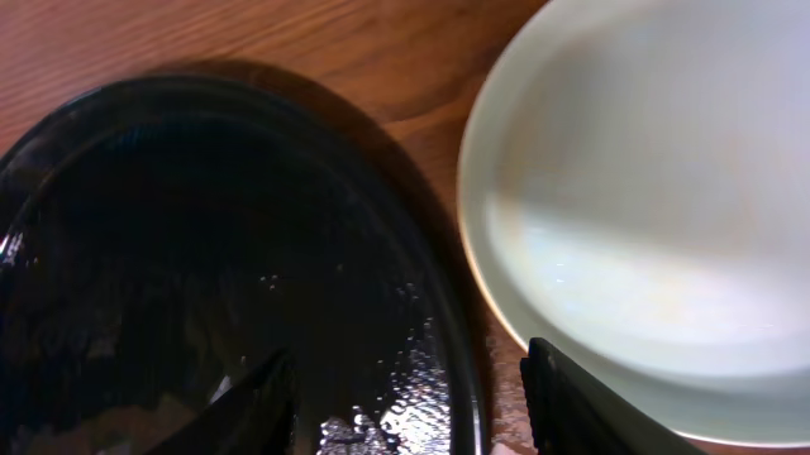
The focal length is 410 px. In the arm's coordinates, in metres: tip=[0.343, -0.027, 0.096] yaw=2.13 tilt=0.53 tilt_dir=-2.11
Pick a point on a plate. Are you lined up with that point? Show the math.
Plate: at (634, 212)
Spot straight below the gripper: (455, 311)
Offset right in the image ≈ 0.076 m
Offset up in the image ≈ 0.044 m
Image right, in the arm's axes = (cos(yaw), sin(yaw)) = (cos(2.13), sin(2.13)) = (-0.531, 0.848)
Image up, in the arm's axes = (-sin(yaw), cos(yaw)) = (-0.848, -0.531)
Move = offset right · image right + offset up · image up = 0.076 · (-0.531, 0.848) + 0.044 · (-0.848, -0.531) = (-0.078, 0.041) m
New position = tip + move = (0.343, -0.027) + (-0.078, 0.041) = (0.265, 0.014) m
Distance to move = √((-0.078)² + 0.041²) = 0.088 m
Lined up (within 0.02 m)? 0.088 ≥ 0.02, so no
